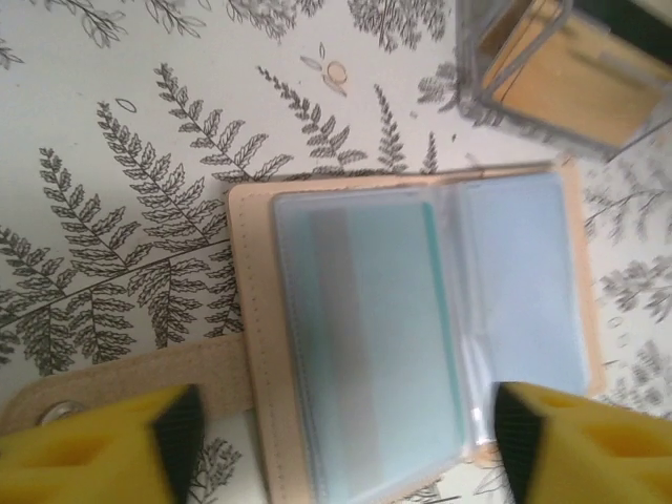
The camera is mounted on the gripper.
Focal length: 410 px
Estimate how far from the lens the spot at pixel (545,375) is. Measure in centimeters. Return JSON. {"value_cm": 16.4}
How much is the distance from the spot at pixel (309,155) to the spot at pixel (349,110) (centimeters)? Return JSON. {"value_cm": 2.4}
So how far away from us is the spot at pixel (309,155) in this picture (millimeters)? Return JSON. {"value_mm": 132}
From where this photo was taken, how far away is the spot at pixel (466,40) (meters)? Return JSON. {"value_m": 0.167}
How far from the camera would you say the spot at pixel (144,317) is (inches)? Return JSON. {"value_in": 4.1}
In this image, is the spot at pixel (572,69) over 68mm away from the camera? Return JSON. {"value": true}
